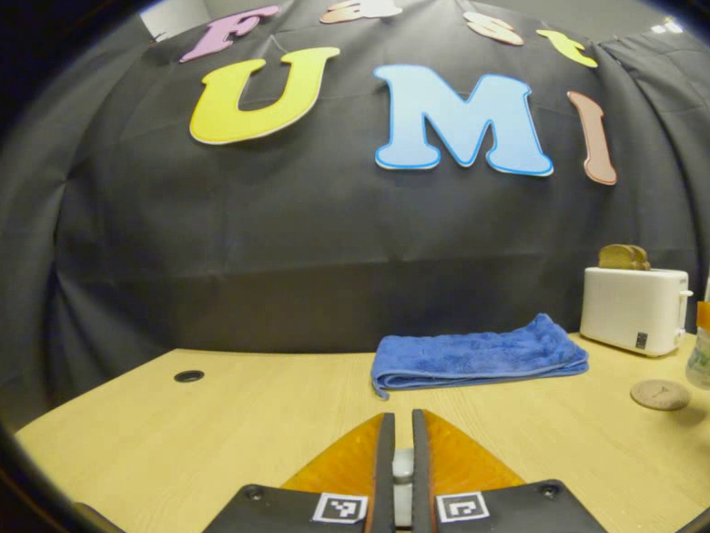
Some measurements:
What's the 3D distance the white toaster at pixel <633, 310> to the small pale knob at pixel <403, 466>?
Approx. 21.3 inches.

Out of the small pale knob at pixel <403, 466> and the white toaster at pixel <633, 310>, which is closer in?
The small pale knob.

Give me the range from the camera to the wooden table at pixel <224, 427>.
Approx. 10.6 inches.

Please tell me the depth of the folded blue towel at pixel <478, 356> as seen from the camera.
Approx. 15.3 inches.

Judging from the image, how far is the wooden table at pixel <224, 427> from the folded blue towel at pixel <478, 356>?
Approx. 14.6 inches.

When you look at this photo, can you tell me which of the two, the spot at <586, 437> or the spot at <311, 181>, is positioned farther away from the camera that took it?
The spot at <311, 181>.

